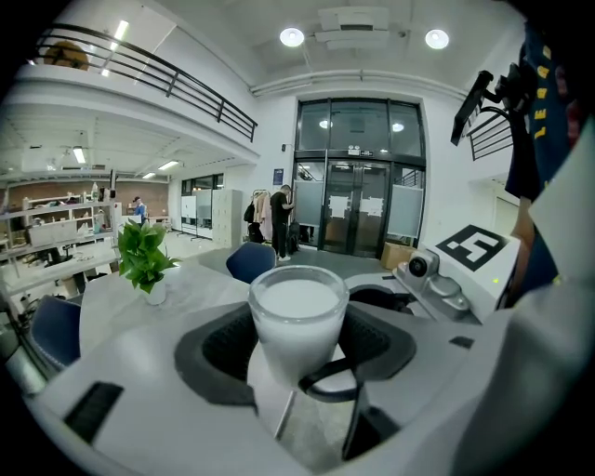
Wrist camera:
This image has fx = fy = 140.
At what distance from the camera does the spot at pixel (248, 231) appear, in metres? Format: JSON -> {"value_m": 3.51}
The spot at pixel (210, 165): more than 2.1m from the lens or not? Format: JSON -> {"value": true}
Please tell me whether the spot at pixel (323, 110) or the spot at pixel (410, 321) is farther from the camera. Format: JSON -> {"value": "spot at pixel (323, 110)"}
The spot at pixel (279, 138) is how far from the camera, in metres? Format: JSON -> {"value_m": 3.43}
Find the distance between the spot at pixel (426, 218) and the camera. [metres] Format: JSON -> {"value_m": 2.63}
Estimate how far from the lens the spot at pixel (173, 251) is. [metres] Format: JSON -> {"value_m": 3.07}
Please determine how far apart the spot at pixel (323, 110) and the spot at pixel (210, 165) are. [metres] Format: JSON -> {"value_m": 4.07}
